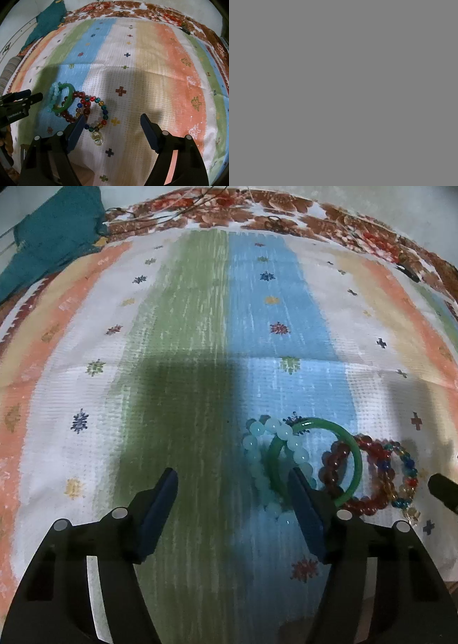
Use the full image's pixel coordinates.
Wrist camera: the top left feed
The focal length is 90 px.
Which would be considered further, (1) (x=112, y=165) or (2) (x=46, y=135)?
(2) (x=46, y=135)

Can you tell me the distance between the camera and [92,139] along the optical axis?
13.9cm

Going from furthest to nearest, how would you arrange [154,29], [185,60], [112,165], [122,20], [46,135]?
[122,20] > [154,29] > [185,60] > [46,135] > [112,165]

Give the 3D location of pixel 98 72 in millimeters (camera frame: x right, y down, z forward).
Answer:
(-35, -46, 196)

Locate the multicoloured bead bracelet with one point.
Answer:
(105, 113)

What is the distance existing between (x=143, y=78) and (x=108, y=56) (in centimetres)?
11.1

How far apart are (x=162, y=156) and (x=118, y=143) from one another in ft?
0.333

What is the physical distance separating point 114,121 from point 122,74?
99 millimetres

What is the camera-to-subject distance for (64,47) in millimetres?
277

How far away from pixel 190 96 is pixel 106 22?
46.3 cm

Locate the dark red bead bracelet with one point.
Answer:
[85, 106]

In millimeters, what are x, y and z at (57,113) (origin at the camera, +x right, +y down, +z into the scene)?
(-126, 46, 164)

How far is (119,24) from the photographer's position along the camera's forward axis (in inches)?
12.75

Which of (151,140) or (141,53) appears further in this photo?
(141,53)

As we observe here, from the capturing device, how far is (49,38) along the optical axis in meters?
0.359

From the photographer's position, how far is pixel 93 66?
208 mm

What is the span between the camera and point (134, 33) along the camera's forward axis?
27.6 cm

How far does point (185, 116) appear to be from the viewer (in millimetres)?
140

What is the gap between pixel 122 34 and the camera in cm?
27.1
